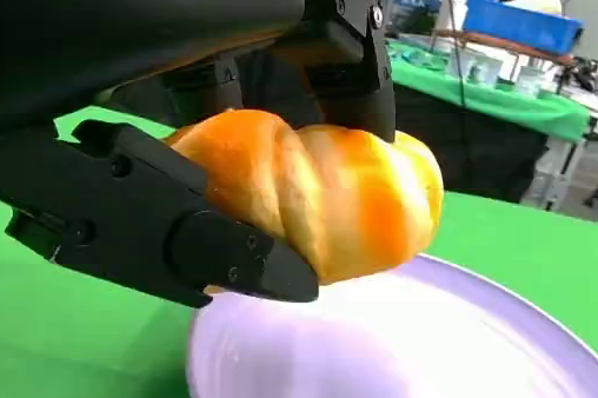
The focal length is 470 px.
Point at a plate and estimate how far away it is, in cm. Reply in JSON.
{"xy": [420, 347], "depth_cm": 23.3}
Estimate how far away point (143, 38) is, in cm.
6.6
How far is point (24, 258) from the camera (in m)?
0.24
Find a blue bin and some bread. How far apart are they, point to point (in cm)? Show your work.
Blue bin: pixel (551, 33), depth ≈ 95.2 cm
Bread: pixel (363, 179), depth ≈ 13.1 cm
Gap in the image plane ≈ 54.1 cm
Depth gap = 95.2 - 13.1 = 82.1 cm
Straight-line distance = √(gap in the image plane² + depth gap²) = √(54.1² + 82.1²) = 98.3 cm
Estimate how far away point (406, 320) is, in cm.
25.1
